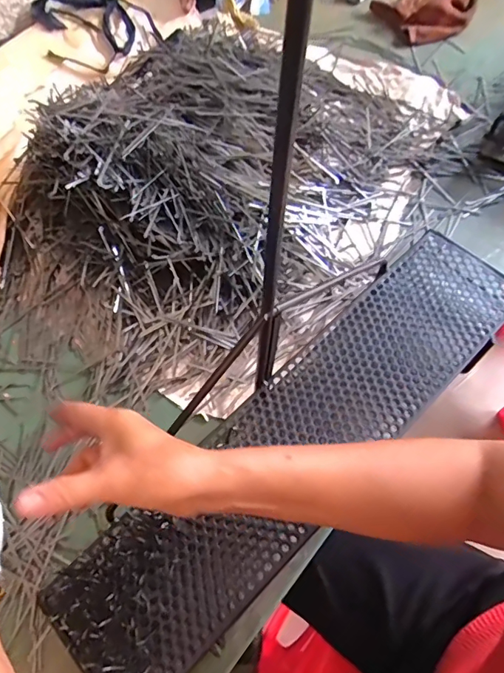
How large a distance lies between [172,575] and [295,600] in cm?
21.8

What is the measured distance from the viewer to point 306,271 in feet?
2.258

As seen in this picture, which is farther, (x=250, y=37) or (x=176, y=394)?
(x=250, y=37)

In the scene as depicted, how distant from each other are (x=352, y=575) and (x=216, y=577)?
0.196 m

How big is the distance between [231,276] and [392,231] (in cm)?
29.0

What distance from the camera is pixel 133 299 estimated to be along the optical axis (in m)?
0.646

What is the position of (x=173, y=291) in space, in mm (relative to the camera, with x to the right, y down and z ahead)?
(-110, -61, 639)

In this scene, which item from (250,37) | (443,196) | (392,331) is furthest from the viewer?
(250,37)

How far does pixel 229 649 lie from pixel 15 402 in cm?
40.0

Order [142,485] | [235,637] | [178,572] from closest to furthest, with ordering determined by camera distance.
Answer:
[142,485] < [178,572] < [235,637]

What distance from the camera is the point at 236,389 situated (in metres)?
0.595

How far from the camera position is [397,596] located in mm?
509

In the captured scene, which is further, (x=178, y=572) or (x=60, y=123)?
(x=60, y=123)

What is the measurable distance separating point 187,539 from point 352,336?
283 millimetres

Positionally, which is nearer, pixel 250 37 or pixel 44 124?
pixel 44 124

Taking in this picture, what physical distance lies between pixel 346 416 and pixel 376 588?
21.5cm

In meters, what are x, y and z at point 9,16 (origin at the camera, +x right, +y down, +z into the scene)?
(-0.510, -0.669, 0.994)

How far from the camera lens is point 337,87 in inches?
36.43

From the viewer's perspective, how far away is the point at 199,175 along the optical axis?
0.688 meters

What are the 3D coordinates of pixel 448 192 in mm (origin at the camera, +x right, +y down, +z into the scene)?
(322, -233, 779)

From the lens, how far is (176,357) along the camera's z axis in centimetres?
60.0

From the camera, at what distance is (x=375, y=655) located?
1.647 feet

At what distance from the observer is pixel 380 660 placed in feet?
1.639
